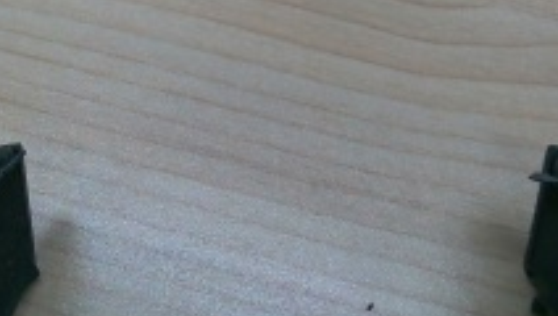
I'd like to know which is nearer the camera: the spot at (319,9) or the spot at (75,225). spot at (75,225)
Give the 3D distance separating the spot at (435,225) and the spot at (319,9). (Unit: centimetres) 5.2
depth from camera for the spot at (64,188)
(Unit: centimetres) 10.3
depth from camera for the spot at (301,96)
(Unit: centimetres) 11.5
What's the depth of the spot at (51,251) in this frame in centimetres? 9.8
